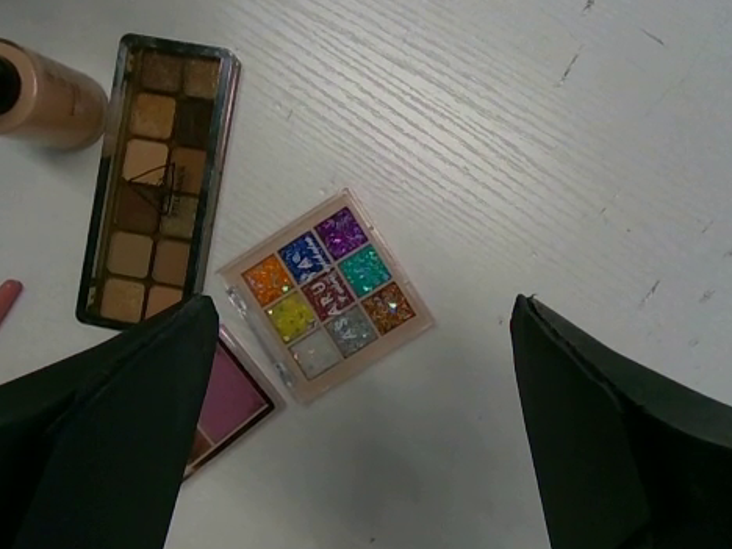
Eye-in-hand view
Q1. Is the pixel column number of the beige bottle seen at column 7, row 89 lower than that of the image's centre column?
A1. yes

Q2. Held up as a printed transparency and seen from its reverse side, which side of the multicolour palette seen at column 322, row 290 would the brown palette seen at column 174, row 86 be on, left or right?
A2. right

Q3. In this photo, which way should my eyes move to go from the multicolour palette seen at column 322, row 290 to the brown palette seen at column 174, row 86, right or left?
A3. left

